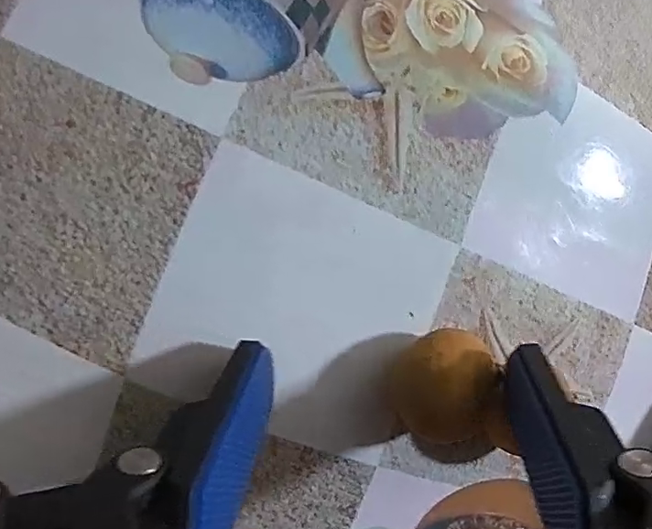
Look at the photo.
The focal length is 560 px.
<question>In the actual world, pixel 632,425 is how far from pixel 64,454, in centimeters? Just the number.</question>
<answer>16.5</answer>
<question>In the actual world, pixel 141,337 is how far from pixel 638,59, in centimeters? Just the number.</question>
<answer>17.1</answer>
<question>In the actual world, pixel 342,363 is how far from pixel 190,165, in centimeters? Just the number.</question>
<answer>6.0</answer>
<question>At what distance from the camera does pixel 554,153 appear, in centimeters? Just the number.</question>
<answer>14.8</answer>
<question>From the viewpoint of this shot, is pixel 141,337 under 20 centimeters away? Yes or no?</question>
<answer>yes</answer>
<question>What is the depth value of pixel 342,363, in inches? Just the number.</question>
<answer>5.4</answer>
